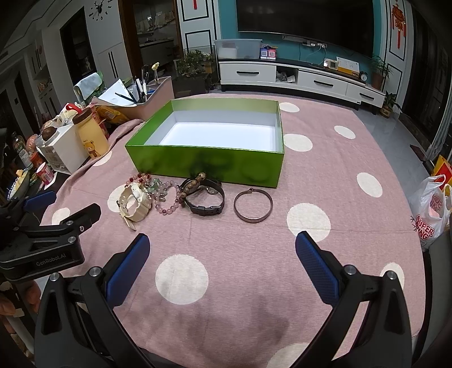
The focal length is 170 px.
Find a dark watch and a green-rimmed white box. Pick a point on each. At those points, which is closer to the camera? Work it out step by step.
Dark watch: at (200, 210), depth ≈ 24.7 cm
Green-rimmed white box: at (231, 139), depth ≈ 38.1 cm
Compare the depths: 24.7 < 38.1
Closer: dark watch
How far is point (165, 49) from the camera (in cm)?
269.3
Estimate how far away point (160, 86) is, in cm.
49.5
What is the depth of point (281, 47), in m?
1.479
